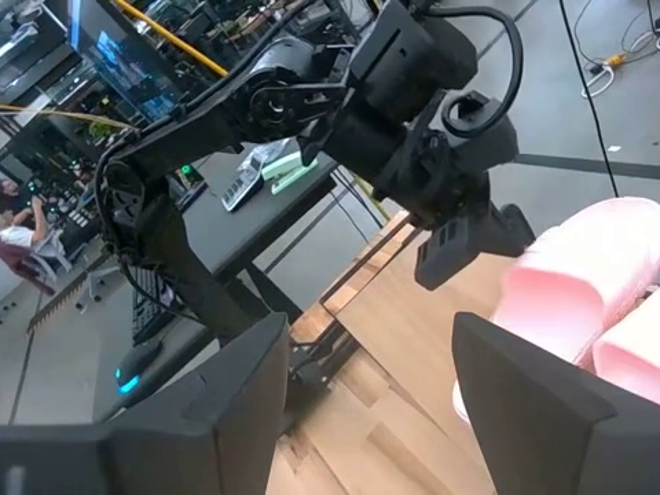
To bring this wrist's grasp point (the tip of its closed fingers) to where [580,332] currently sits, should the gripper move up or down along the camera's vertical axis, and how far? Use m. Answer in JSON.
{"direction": "down", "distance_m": 0.043}

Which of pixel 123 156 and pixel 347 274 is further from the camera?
pixel 347 274

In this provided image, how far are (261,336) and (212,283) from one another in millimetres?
504

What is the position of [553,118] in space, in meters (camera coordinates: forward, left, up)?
(2.331, -1.181, 0.679)

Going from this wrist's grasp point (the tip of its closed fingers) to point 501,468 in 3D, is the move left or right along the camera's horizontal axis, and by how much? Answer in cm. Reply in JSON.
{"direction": "right", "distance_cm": 2.1}

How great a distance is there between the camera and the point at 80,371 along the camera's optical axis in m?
3.479

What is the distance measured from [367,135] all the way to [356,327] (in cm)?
27.9

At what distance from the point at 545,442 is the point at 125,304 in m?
1.318

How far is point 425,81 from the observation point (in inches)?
11.98

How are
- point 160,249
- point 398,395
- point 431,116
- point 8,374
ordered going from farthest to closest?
point 8,374, point 398,395, point 160,249, point 431,116

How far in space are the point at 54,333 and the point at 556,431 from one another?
5.337 m

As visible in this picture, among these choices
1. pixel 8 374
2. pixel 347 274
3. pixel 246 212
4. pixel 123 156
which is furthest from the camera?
pixel 8 374

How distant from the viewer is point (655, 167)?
1724 millimetres

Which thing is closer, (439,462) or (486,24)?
(439,462)

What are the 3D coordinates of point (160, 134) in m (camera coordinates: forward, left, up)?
(0.393, 0.149, 0.100)

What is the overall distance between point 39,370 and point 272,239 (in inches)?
161.77

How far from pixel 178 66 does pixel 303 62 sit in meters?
0.721

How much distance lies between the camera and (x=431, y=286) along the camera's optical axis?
333 mm

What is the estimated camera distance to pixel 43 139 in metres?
4.774

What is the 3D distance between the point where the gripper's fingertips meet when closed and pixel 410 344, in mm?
384

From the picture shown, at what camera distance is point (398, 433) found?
580 millimetres

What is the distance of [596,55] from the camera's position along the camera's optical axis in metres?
2.465

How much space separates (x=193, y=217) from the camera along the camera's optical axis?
1.229 meters

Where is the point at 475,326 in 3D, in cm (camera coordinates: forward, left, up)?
(9.5, -3.1, -1.7)

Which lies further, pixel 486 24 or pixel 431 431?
pixel 486 24

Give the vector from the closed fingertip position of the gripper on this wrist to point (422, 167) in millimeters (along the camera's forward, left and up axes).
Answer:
(234, -60, 81)

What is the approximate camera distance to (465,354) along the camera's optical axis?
98 millimetres
